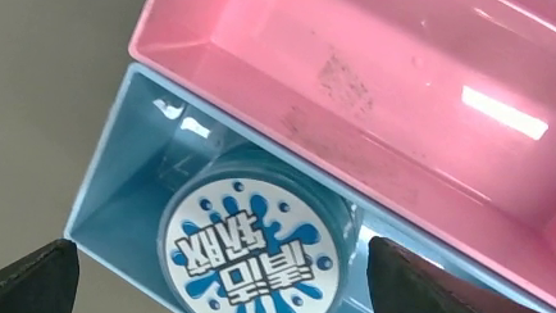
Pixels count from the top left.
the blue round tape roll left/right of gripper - Right.
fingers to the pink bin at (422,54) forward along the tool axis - 0.083 m.
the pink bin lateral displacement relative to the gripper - 0.078 m right.
